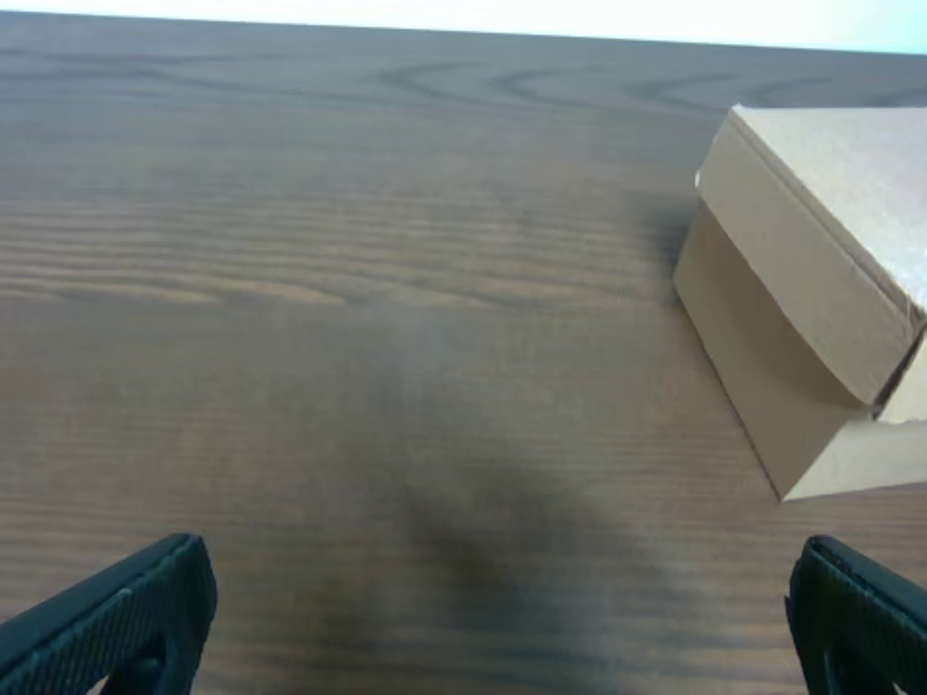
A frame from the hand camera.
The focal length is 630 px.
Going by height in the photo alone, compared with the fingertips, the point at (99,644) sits lower.
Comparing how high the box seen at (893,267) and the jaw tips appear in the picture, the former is higher.
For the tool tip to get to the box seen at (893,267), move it 12.3 centimeters to the right, 1.0 centimeters up and 11.3 centimeters forward.
